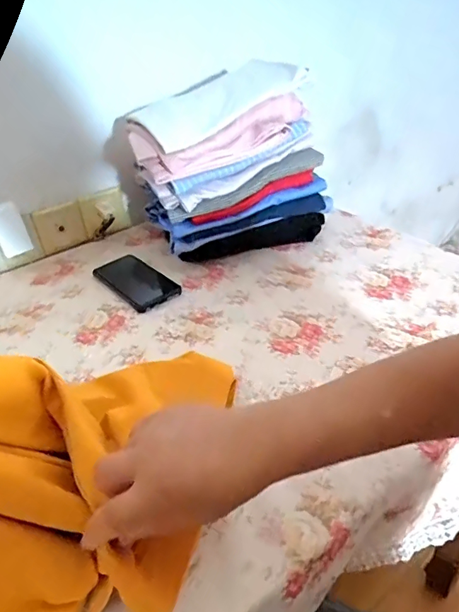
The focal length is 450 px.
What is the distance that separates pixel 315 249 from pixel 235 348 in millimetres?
281

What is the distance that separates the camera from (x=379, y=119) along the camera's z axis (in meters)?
1.096

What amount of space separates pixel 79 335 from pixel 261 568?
0.389 meters

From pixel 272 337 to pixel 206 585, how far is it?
0.995 ft

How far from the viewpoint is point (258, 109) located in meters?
0.645

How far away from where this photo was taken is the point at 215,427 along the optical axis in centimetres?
31.8

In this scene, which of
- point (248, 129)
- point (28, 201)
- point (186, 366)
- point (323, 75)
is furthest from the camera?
point (323, 75)

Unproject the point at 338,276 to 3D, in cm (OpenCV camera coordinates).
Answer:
(17.0, -4.7, 70.0)

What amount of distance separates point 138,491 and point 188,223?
47.0 cm

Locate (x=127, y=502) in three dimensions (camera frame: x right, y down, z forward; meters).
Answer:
(-0.066, 0.126, 0.290)

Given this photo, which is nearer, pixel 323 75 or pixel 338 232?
pixel 338 232

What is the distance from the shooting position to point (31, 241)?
0.796 meters

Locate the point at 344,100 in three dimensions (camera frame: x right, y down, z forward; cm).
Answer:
(26.7, -47.6, 104.6)

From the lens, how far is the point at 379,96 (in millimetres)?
979

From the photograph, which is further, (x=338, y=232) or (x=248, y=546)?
(x=338, y=232)

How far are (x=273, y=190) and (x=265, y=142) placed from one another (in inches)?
3.14

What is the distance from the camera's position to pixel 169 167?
65.9 cm

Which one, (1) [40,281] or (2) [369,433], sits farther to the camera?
(1) [40,281]

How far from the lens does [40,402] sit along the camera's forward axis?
1.223 feet

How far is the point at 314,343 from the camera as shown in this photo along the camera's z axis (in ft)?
1.878

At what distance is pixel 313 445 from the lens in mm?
326

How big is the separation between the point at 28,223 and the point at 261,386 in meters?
0.530

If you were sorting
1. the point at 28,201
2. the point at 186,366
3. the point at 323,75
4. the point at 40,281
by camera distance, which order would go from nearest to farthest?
the point at 186,366, the point at 40,281, the point at 28,201, the point at 323,75
